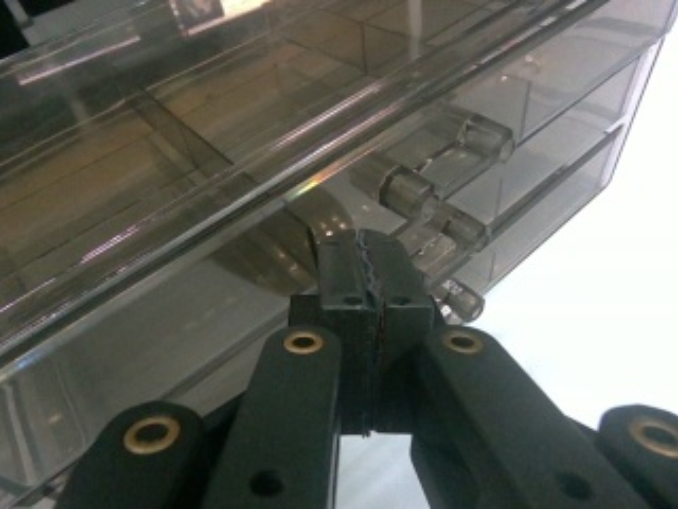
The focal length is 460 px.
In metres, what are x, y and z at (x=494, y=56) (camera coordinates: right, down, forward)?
(0.038, -0.048, 0.114)

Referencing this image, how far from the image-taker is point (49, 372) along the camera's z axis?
7.7 cm

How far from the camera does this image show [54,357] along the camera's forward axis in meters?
0.076

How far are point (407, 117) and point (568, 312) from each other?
0.115 m

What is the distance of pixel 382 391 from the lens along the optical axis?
0.080 meters

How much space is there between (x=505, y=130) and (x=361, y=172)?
0.053 meters

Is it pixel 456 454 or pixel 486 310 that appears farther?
pixel 486 310

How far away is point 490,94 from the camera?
120mm

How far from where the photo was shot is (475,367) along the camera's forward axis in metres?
0.066

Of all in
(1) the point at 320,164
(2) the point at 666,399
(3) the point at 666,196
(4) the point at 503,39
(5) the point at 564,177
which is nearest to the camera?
(1) the point at 320,164

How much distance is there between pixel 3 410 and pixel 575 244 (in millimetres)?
202

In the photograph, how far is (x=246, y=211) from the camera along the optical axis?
0.288ft

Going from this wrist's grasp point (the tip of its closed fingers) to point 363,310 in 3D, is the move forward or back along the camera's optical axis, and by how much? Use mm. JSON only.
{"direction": "back", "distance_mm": 37}

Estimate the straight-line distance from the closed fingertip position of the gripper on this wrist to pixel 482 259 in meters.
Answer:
0.071

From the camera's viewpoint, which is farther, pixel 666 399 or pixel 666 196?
pixel 666 196

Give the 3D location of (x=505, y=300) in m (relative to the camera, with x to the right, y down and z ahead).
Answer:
(0.065, 0.018, 0.185)

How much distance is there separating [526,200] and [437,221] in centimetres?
5.1

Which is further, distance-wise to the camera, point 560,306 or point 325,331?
point 560,306

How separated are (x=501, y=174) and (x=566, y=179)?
1.98 inches

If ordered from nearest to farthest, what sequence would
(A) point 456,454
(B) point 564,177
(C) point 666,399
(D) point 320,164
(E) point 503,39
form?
1. (A) point 456,454
2. (D) point 320,164
3. (E) point 503,39
4. (C) point 666,399
5. (B) point 564,177

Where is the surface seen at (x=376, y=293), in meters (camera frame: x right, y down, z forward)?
(0.006, 0.007, 0.080)

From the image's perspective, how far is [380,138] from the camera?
0.337 feet

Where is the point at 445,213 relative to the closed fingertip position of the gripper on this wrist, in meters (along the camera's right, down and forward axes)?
(0.027, -0.014, 0.023)

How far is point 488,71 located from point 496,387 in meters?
0.083

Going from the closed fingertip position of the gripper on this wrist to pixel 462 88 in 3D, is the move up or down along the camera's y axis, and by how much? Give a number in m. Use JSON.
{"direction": "up", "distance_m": 0.042}

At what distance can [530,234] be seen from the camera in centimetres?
18.7

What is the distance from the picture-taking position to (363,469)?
0.490ft
